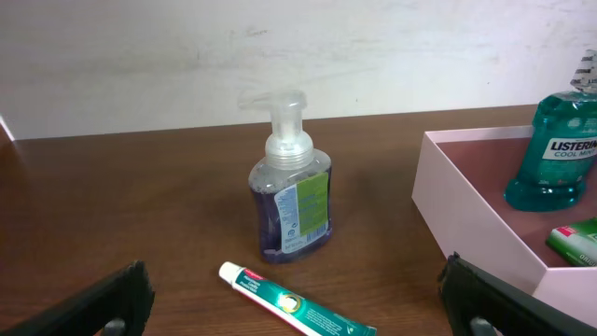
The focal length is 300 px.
**Question:** Ignoring left-right and up-down, how far ahead of the fingers along the gripper's axis is the soap pump bottle at (291, 175)? (in cm) Number only.
**Answer:** 15.6

**Question:** How should I move, left or right, to get my gripper in line with the teal mouthwash bottle at (546, 189)?
**Answer:** right

**Question:** Do we move right or left to line up with the shallow white-walled box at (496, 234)?
**Answer:** right

**Question:** Report the toothpaste tube at (289, 306)'s offset above or below the gripper's aim line in the gripper's own frame. (in cm)
**Answer:** 13.9 down

**Question:** How much further along its pointing direction must the tool tip go to reach the level of the teal mouthwash bottle at (546, 189)? (in cm) Number only.
**Answer:** 21.5

